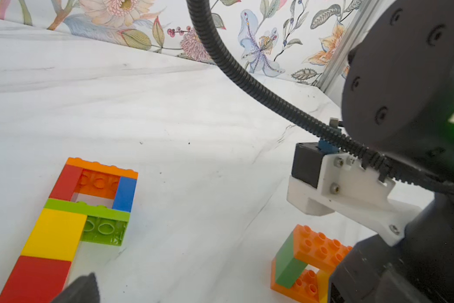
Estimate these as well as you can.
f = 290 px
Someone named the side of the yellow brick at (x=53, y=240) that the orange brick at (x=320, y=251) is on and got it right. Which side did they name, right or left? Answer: right
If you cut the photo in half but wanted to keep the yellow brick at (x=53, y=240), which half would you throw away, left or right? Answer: right
